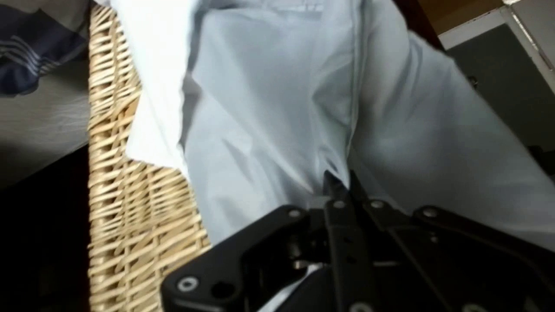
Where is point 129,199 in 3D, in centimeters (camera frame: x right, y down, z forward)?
(-15.1, 4.2, 32.0)

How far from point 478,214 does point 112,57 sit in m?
0.401

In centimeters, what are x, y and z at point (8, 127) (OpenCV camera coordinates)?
(-55.2, -6.1, 64.7)

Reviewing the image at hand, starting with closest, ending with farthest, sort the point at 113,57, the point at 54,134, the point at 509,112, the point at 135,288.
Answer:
the point at 135,288 < the point at 113,57 < the point at 54,134 < the point at 509,112

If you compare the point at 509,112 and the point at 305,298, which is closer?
the point at 305,298

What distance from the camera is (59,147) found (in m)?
0.756

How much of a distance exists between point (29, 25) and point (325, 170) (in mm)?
437

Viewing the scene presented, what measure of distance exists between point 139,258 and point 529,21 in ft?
6.881

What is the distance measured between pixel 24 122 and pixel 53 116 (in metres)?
0.057

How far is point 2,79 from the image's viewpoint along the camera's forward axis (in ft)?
1.432

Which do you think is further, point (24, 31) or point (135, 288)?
point (24, 31)

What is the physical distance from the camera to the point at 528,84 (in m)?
1.610

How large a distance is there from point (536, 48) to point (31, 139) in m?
2.124

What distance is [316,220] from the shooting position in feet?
0.411

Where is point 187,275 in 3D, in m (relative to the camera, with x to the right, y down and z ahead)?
(-0.026, 0.033, 0.089)

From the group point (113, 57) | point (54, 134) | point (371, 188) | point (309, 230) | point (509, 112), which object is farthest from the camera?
point (509, 112)

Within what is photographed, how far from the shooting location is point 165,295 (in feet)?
0.264

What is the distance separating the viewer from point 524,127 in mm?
1581

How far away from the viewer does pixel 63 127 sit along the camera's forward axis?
0.691 meters

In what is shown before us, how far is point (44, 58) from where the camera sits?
44.2 cm

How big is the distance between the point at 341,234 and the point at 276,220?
0.025 m

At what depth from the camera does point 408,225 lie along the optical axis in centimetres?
10.7

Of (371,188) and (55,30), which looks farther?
(55,30)
